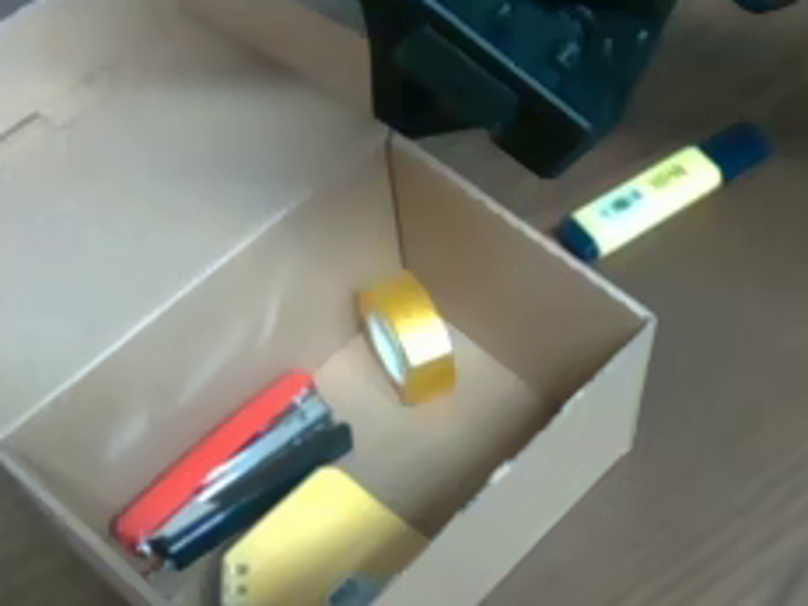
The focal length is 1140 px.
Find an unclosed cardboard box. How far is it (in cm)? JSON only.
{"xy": [99, 225], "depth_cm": 43.3}
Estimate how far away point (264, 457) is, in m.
0.470
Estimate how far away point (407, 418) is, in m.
0.498
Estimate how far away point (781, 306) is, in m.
0.530
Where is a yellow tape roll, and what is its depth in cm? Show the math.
Location: (410, 334)
Edge pixels: (383, 281), (439, 394)
Size in pixels = √((439 - 383)² + (394 - 281)²) = 126 px
Actual size ≈ 5.3 cm
Distance = focal length × actual size / size in pixels = 1140 × 5.3 / 126 = 48.0 cm
